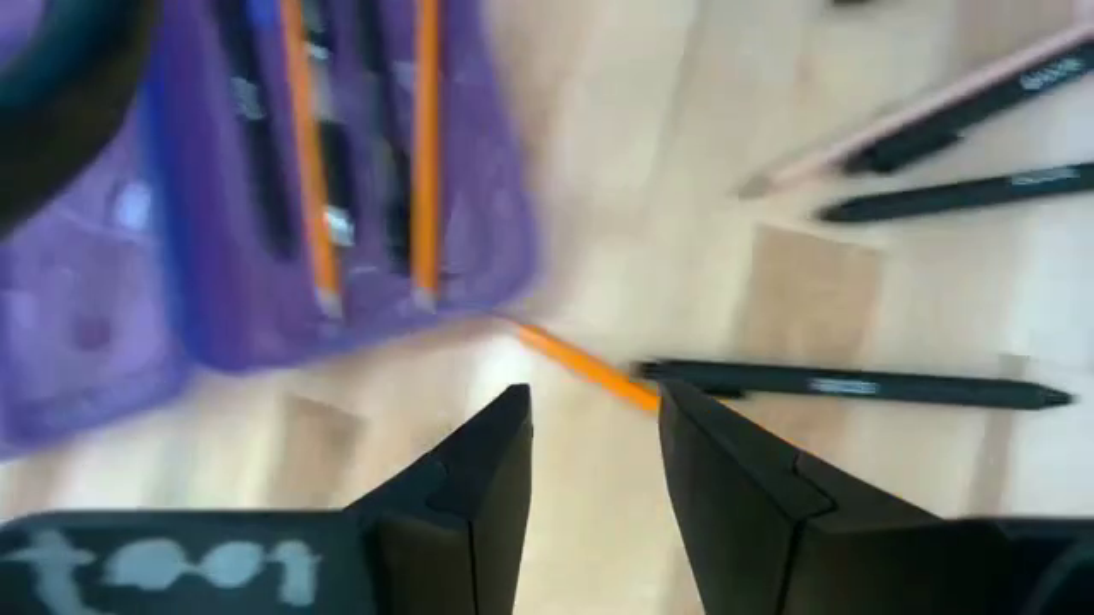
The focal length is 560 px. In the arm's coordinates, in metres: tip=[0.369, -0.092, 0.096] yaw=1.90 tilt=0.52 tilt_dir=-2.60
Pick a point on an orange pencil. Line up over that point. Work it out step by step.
Orange pencil: at (587, 369)
Where the gripper would land: (611, 405)
Offset right in the image ≈ -0.009 m
Offset up in the image ≈ 0.014 m
Image right, in the arm's axes = (cos(yaw), sin(yaw)) = (cos(1.90), sin(1.90)) = (-0.323, 0.946)
Image up, in the arm's axes = (-sin(yaw), cos(yaw)) = (-0.946, -0.323)
Move = offset right · image right + offset up · image up = -0.009 · (-0.323, 0.946) + 0.014 · (-0.946, -0.323) = (-0.010, -0.013) m
New position = tip + move = (0.369, -0.092) + (-0.010, -0.013) = (0.359, -0.105) m
Distance to move = √((-0.010)² + (-0.013)²) = 0.016 m
Lined up already (within 0.02 m)? 0.016 < 0.02, so yes
